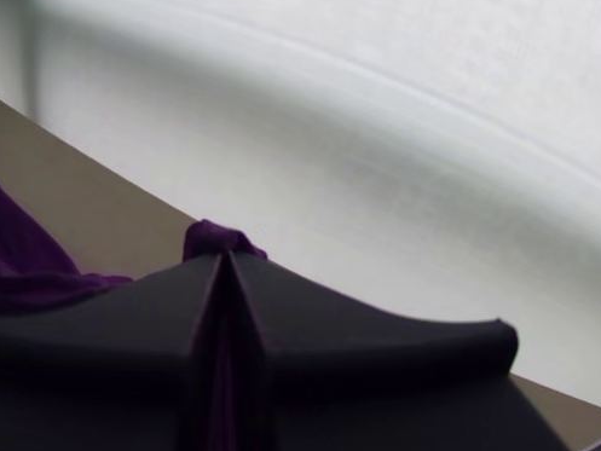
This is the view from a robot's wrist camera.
1. Not the pixel distance, the real one: how far is pixel (79, 109) from pixel (409, 98) (millimeters)?
473 mm
2. So how far is pixel (237, 96) from pixel (415, 292) (millimeters)?
324 mm
3. Looking at this photo, is pixel (88, 73) or pixel (409, 98) farther from where the picture was taken?
pixel (88, 73)
